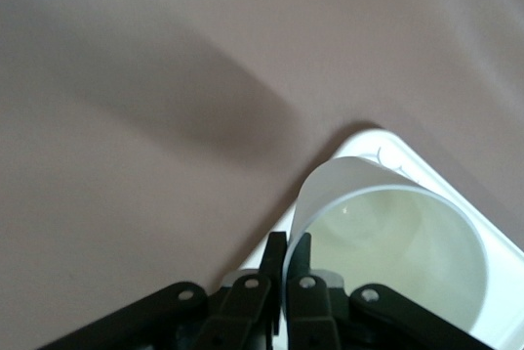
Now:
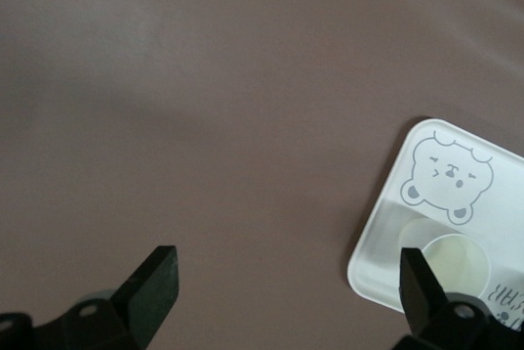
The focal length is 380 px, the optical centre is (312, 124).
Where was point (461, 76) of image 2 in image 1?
[435, 82]
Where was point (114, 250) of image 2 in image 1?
out of view
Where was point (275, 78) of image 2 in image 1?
[166, 0]
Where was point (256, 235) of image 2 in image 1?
[72, 242]
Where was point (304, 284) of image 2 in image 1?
hidden
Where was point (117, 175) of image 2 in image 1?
out of view
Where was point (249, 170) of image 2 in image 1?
[83, 138]
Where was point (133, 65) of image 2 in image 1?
out of view
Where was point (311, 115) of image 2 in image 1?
[212, 78]
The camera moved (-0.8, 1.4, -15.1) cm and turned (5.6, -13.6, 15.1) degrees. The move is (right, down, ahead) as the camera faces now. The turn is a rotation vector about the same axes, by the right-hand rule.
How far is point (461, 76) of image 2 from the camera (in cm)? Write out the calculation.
Match in image 1: (435, 82)
Lens distortion: small
Without the rotation = (435, 82) rotated by (-5.6, 13.6, -15.1) degrees = (530, 70)
Shift in x = 530 - 461 = 69 px
Pixels from centre = 530 - 312 = 218 px
Depth = (focal length * move right - pixels from centre * move ahead) / shift = (380 * (-0.8) - 218 * (-15.1)) / 69 = (-304 - (-3291.8)) / 69 = 2987.8 / 69 = 43.3 cm
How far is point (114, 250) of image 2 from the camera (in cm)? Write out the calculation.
Match in image 1: out of view, so can't triangulate
Estimated depth ≈ 41.8 cm
